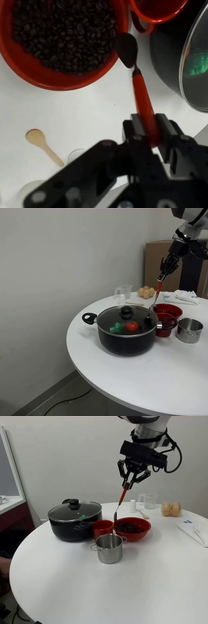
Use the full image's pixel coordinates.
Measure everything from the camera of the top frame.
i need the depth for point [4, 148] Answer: It's roughly 387 mm from the lens.
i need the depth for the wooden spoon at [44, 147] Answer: It's roughly 416 mm from the lens.
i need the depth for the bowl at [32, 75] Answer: It's roughly 273 mm from the lens.
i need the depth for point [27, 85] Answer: It's roughly 334 mm from the lens.
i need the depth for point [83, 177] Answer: It's roughly 96 mm from the lens.
